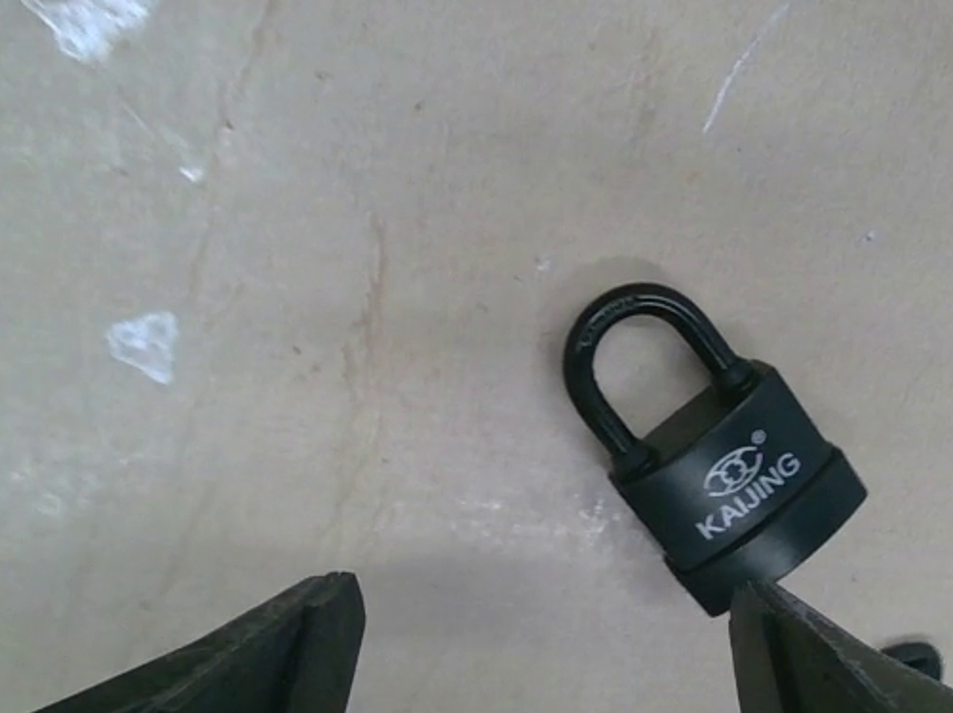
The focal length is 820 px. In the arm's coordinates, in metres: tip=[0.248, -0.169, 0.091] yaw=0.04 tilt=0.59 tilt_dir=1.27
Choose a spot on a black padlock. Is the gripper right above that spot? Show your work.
Black padlock: at (739, 485)
Spot straight below the gripper: (490, 469)
Offset right in the image ≈ 0.062 m
Offset up in the image ≈ 0.001 m
Image right, in the arm's axes = (cos(yaw), sin(yaw)) = (cos(0.04), sin(0.04)) = (0.999, 0.040)
Image up, in the arm's axes = (-sin(yaw), cos(yaw)) = (-0.040, 0.999)
Move = offset right × image right + offset up × image up = 0.062 × (0.999, 0.040) + 0.001 × (-0.040, 0.999) = (0.062, 0.003) m
Goal = tip + move = (0.248, -0.169) + (0.062, 0.003) = (0.310, -0.166) m
Distance to move = √(0.062² + 0.003²) = 0.062 m
Lined up (within 0.02 m)? 0.062 ≥ 0.02, so no
